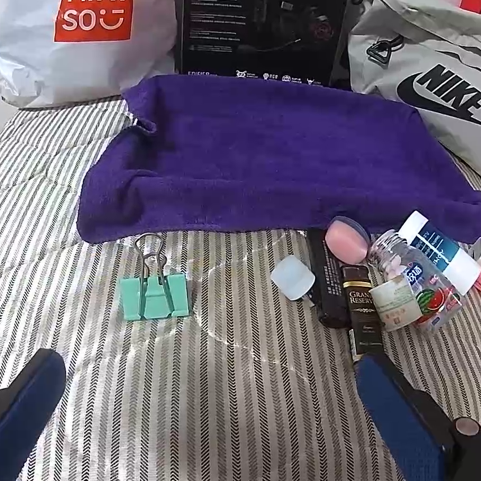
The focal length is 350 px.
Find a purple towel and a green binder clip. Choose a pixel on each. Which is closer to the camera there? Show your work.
Purple towel: pixel (221, 154), depth ≈ 31.9 cm
Green binder clip: pixel (149, 297), depth ≈ 21.1 cm
Comparison: 21.1 < 31.9
Closer to the camera: green binder clip
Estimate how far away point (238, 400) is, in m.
0.18
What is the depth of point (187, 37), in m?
0.38
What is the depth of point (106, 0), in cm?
28.1
